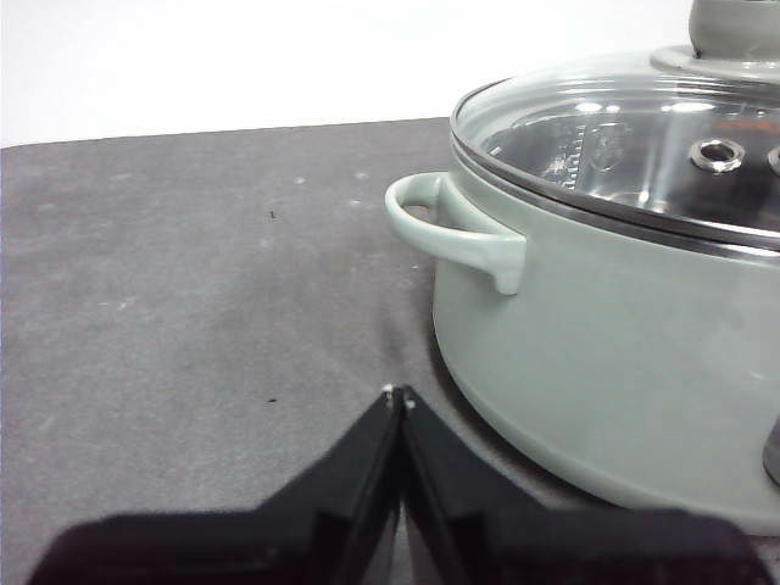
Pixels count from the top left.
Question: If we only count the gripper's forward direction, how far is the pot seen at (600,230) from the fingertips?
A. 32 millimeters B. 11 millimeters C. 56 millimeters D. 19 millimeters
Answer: C

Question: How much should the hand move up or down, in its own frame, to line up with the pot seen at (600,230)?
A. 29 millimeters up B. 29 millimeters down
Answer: A

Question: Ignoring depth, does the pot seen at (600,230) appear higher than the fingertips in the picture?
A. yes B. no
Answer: A

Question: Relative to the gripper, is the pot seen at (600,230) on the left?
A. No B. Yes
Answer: A

